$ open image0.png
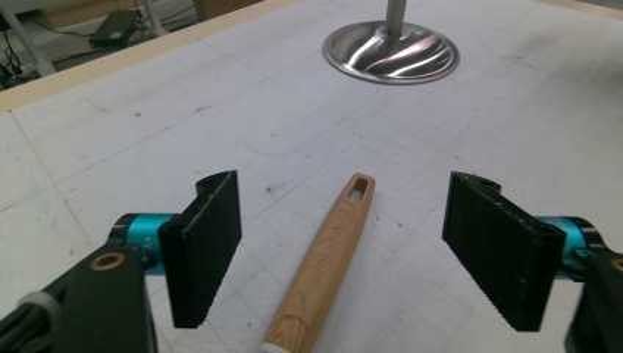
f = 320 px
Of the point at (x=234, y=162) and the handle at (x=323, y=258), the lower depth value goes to the handle at (x=323, y=258).
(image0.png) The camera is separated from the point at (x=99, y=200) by 0.22 meters.
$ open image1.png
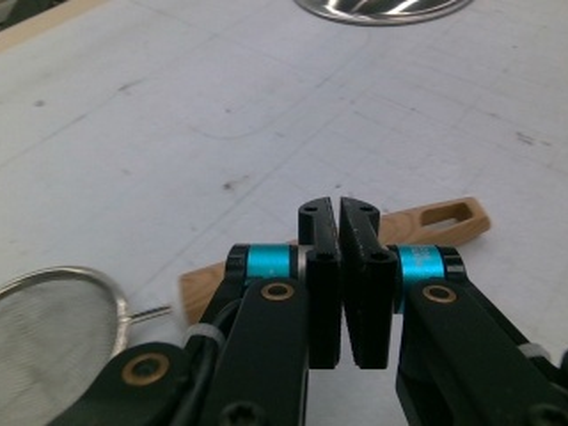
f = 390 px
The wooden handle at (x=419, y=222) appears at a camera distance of 0.15 meters.
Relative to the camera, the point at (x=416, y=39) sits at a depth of 0.25 meters.
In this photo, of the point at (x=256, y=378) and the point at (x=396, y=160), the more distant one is the point at (x=396, y=160).
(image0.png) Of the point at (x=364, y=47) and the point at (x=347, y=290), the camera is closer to the point at (x=347, y=290).
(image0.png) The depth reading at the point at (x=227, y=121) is 0.27 meters.
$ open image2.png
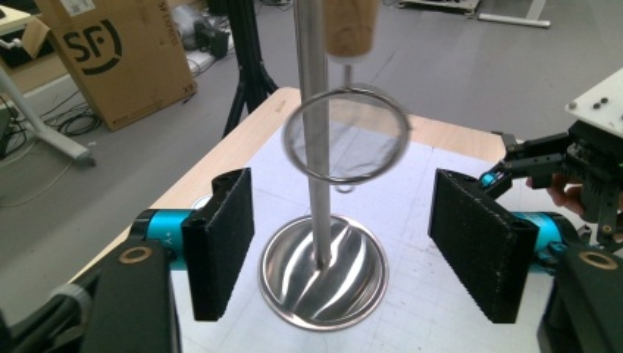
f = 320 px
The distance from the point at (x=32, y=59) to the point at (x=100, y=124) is 0.72 meters.
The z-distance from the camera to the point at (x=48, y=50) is 1.92 meters.
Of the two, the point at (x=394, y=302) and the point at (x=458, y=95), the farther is the point at (x=458, y=95).
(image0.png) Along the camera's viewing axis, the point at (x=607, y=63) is 0.33 meters out.
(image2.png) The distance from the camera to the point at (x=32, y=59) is 1.88 meters.
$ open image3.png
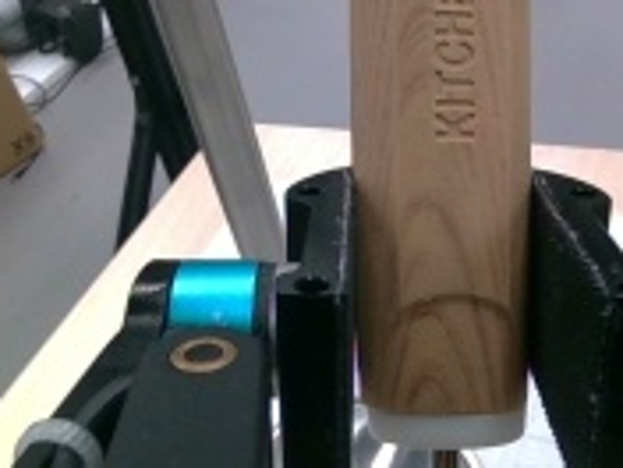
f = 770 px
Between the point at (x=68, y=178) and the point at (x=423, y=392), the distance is 1.87 meters.
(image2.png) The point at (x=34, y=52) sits 1.31 meters from the camera.
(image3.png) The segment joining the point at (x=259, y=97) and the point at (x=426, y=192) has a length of 1.94 meters.
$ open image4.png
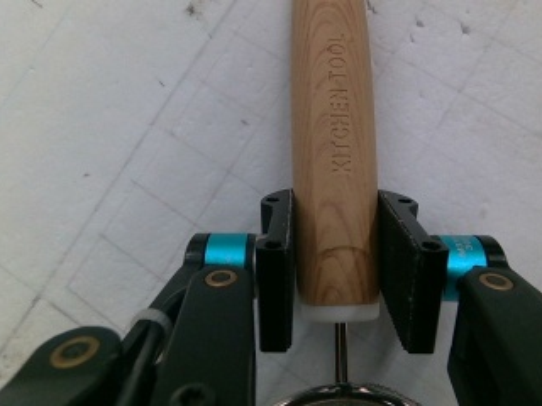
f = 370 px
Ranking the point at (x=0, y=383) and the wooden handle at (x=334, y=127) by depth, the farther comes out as the point at (x=0, y=383).
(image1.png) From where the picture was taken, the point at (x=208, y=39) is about 0.28 meters away.
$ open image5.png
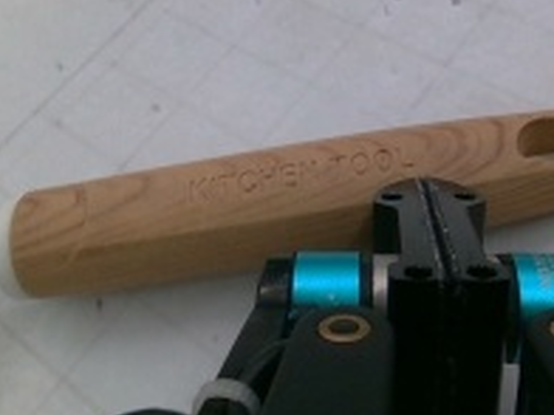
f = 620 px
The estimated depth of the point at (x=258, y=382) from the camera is 0.07 meters.
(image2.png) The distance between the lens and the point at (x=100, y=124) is 1.67 meters.
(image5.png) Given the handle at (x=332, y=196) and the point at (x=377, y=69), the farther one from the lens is the point at (x=377, y=69).
